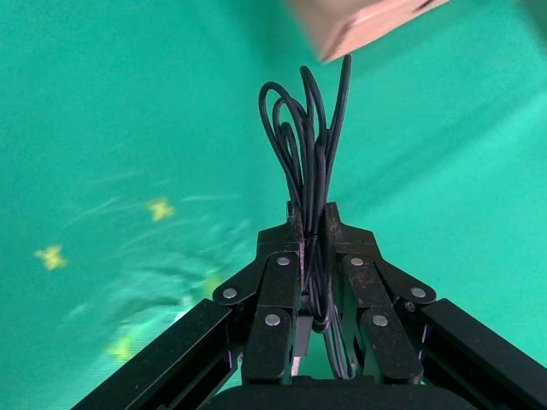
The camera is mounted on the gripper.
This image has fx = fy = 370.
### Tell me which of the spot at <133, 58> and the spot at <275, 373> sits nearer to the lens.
The spot at <275, 373>

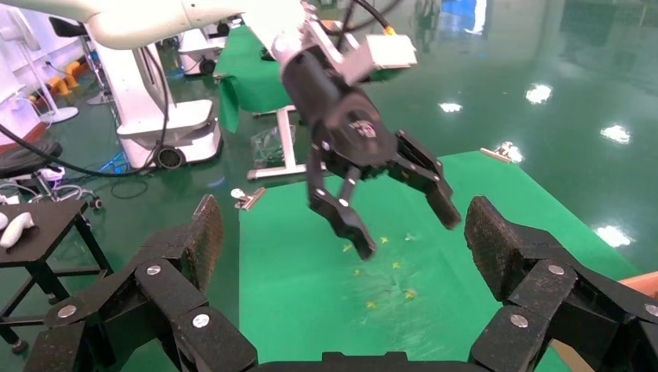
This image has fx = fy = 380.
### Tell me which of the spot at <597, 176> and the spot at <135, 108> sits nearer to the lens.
The spot at <597, 176>

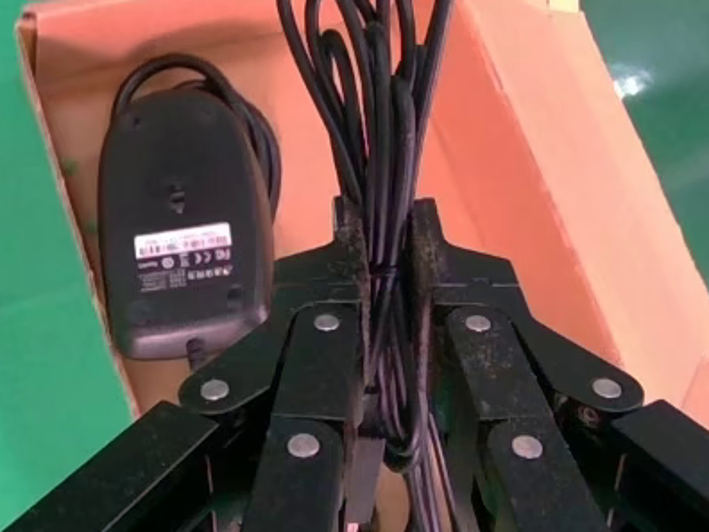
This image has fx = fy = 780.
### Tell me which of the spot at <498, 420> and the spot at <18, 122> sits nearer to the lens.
The spot at <498, 420>

